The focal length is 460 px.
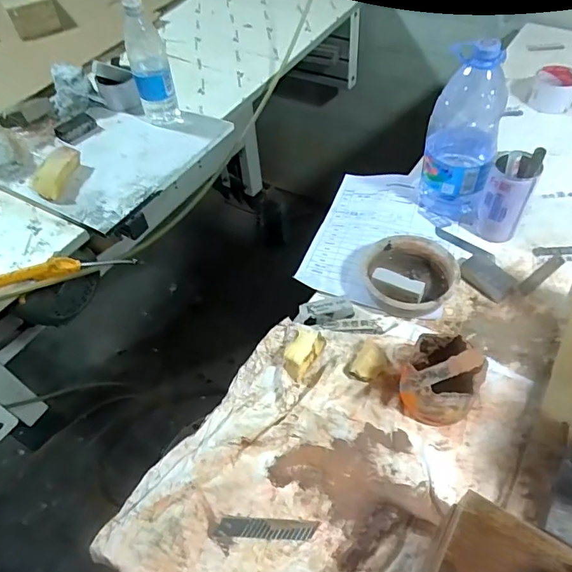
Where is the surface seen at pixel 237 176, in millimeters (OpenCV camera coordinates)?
(-189, -427, 1805)

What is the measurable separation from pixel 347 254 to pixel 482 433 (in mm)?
306

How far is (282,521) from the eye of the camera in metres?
0.463

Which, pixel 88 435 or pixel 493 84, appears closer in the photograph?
pixel 493 84

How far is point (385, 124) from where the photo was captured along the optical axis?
1614 millimetres

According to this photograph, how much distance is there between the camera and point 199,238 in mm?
1793

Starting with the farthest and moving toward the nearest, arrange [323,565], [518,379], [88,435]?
[88,435]
[518,379]
[323,565]

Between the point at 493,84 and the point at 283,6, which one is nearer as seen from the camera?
the point at 493,84

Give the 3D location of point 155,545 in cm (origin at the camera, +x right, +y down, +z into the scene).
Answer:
(-12.7, 25.2, 45.3)

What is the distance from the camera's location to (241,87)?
97.5cm

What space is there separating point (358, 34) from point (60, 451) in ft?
4.945

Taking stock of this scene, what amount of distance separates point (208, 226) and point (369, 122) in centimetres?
71.3

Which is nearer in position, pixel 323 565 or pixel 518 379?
pixel 323 565

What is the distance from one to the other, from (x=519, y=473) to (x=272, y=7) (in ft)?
4.025

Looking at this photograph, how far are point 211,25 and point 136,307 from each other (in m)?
0.931

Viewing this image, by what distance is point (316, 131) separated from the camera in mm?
1699

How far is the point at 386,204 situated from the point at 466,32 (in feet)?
2.728

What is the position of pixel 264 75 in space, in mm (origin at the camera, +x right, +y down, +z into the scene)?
(-46, -458, 1008)

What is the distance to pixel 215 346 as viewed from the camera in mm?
1759

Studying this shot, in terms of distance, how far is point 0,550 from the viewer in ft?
4.138

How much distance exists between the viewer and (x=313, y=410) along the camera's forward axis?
514 millimetres

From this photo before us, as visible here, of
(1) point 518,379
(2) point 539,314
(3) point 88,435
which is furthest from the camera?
(3) point 88,435

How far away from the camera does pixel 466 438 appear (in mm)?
500
